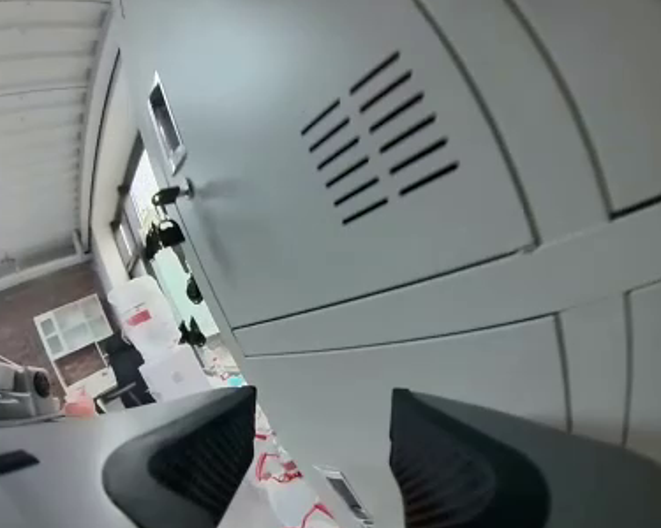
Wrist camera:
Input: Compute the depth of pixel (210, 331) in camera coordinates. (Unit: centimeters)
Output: ~208.0 centimeters.
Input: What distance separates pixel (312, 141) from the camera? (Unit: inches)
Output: ~5.4 inches.
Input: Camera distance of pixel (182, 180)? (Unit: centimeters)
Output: ~22.8 centimeters.
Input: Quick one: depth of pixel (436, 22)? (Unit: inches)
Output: ~3.3 inches.
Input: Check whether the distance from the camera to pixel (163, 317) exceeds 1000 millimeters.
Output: Yes.
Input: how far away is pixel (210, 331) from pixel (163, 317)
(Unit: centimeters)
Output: ~76.4 centimeters.
